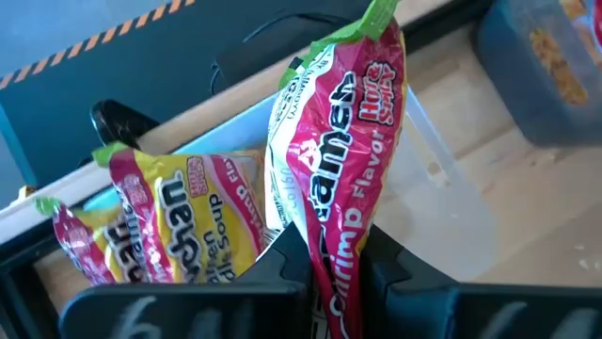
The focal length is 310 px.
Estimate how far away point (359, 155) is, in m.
0.069
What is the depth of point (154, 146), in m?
0.231
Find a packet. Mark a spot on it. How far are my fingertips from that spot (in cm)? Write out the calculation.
Where the fingertips would meet: pixel (331, 225), depth ≈ 11.0 cm
Packet: pixel (337, 111), depth ≈ 7.3 cm
Ahead = object depth − fingertip depth = 7.3 − 11.0 = -3.7 cm
Right of the fingertips ≈ -0.2 cm
Down from the fingertips ≈ -3.3 cm
Total distance = √(ahead² + right² + down²) = √((-3.7)² + (-0.2)² + (-3.3)²) = 5.0 cm
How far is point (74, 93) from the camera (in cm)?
102.9
